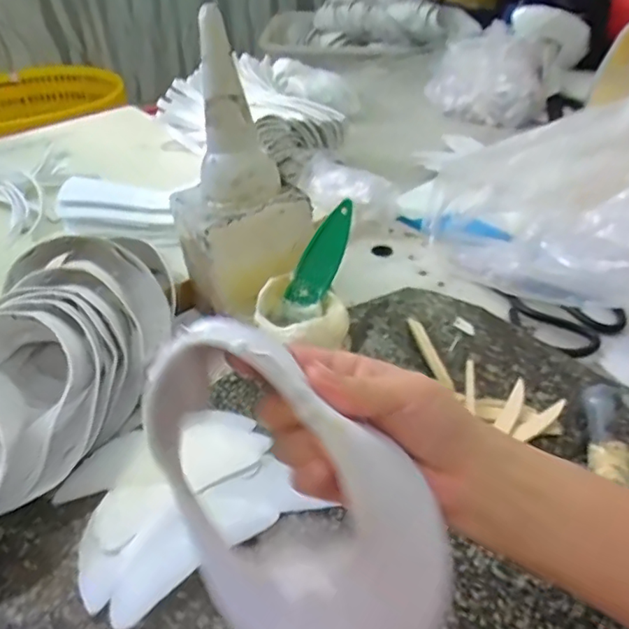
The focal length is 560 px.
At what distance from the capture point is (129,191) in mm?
655

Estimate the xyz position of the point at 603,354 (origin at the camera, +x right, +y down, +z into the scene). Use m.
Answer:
(0.260, 0.036, 0.504)

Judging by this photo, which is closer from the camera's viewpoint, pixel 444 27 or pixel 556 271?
pixel 556 271

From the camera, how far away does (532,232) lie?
537 millimetres

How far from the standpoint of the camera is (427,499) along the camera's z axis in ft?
0.790

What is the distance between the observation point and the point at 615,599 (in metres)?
0.255

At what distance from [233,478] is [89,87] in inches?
75.99

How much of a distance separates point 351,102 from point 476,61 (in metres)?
0.242

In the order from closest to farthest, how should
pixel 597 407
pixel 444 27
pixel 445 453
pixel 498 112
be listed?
pixel 445 453 → pixel 597 407 → pixel 498 112 → pixel 444 27

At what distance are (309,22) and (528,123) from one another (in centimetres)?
117.4

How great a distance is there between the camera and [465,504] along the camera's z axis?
253 millimetres

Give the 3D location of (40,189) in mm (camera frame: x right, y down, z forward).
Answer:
(-348, -158, 710)

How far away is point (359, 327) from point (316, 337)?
99mm

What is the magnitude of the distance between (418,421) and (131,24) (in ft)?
7.502

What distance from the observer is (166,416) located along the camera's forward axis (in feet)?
0.760

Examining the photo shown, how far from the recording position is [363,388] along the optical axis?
0.240 meters

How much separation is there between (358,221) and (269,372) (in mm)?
499

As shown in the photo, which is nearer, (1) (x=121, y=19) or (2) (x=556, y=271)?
(2) (x=556, y=271)

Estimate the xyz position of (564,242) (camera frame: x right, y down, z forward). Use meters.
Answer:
(0.228, -0.065, 0.511)

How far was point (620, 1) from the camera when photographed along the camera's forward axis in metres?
1.318

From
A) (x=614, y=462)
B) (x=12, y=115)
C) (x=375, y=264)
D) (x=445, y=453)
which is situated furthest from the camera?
(x=12, y=115)

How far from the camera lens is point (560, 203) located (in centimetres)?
66.8

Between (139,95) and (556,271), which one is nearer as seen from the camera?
(556,271)
